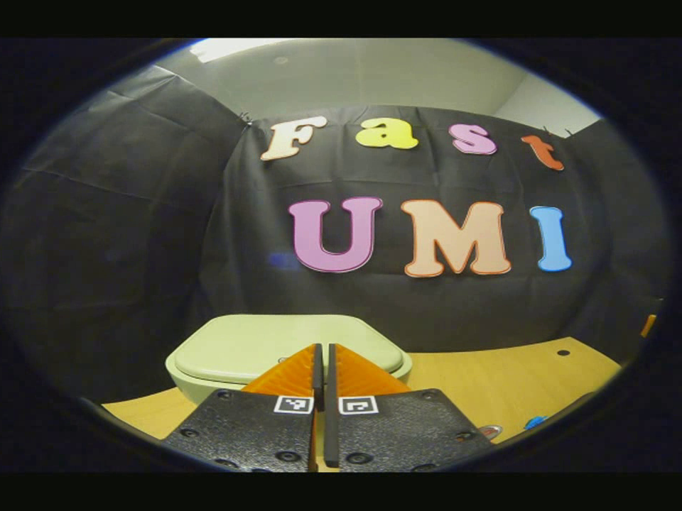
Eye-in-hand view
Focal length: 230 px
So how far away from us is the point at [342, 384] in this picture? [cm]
roughly 9.2 centimetres
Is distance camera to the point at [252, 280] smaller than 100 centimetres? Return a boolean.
true
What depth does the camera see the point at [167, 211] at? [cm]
roughly 54.4 centimetres
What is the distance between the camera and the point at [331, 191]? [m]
roughly 0.728 metres
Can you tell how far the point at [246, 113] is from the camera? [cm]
roughly 95.9 centimetres
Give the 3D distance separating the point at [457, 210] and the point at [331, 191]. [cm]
roughly 41.9 centimetres
